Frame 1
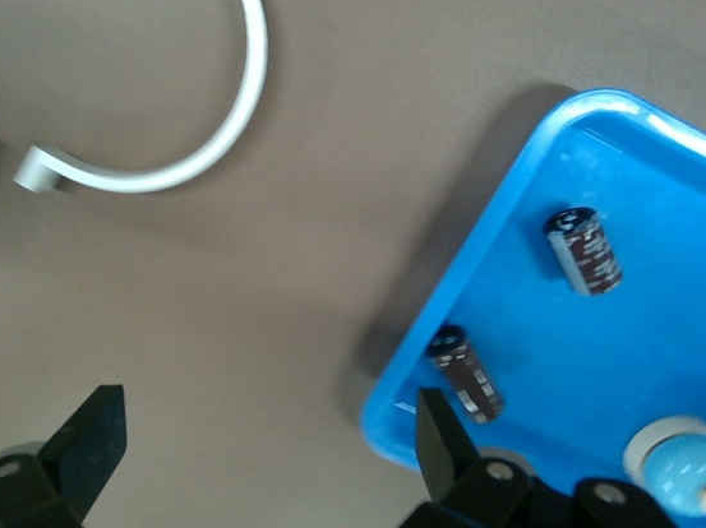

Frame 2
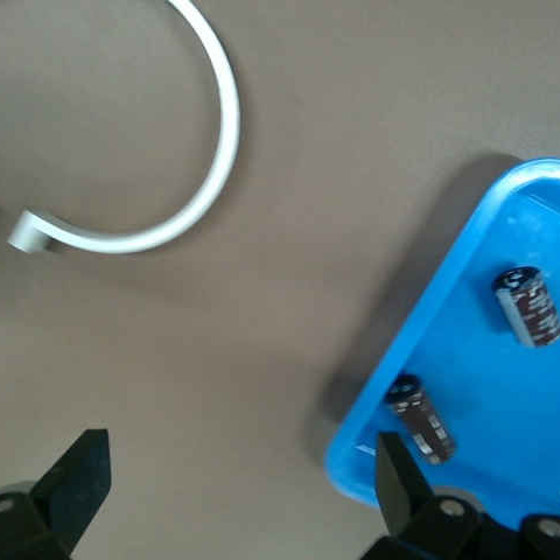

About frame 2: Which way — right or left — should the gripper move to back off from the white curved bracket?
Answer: Right.
